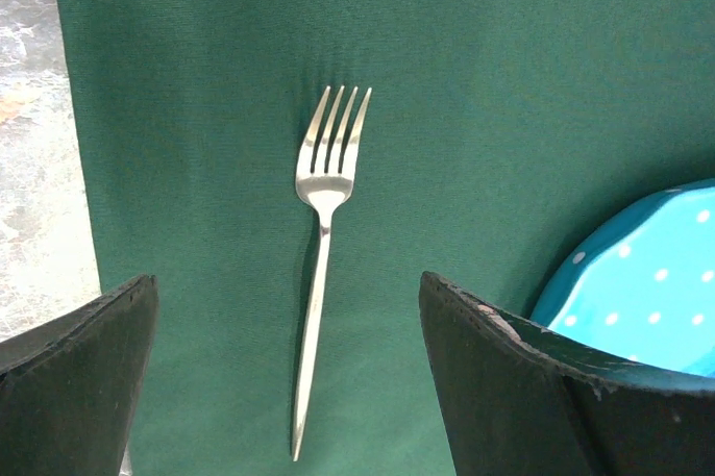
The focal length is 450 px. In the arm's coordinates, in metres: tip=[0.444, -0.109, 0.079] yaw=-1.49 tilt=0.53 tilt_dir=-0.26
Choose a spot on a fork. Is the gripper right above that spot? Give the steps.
Fork: at (323, 174)
Where the gripper would land: (262, 217)
Error right in the image ≈ 0.028 m
Error up in the image ≈ 0.020 m
Image right, in the arm's axes = (cos(yaw), sin(yaw)) = (cos(-1.49), sin(-1.49)) = (0.081, -0.997)
Image up, in the arm's axes = (-sin(yaw), cos(yaw)) = (0.997, 0.081)
Move = error right × image right + error up × image up = 0.028 × (0.081, -0.997) + 0.020 × (0.997, 0.081) = (0.022, -0.026) m
New position = tip + move = (0.444, -0.109) + (0.022, -0.026) = (0.466, -0.135) m
Length of the move = √(0.022² + (-0.026)²) = 0.034 m
Lined up (within 0.02 m)? 0.034 ≥ 0.02, so no
